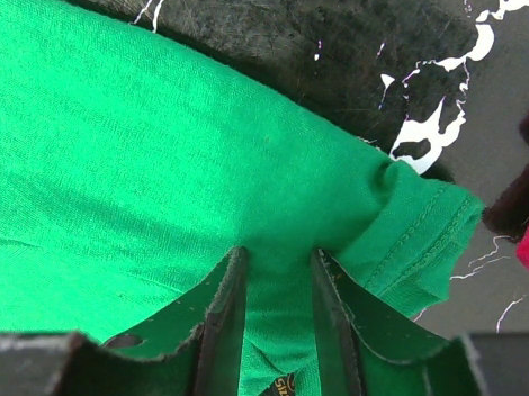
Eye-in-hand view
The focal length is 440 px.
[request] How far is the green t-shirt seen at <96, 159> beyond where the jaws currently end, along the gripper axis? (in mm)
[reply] 21
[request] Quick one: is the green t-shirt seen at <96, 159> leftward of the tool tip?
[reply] yes
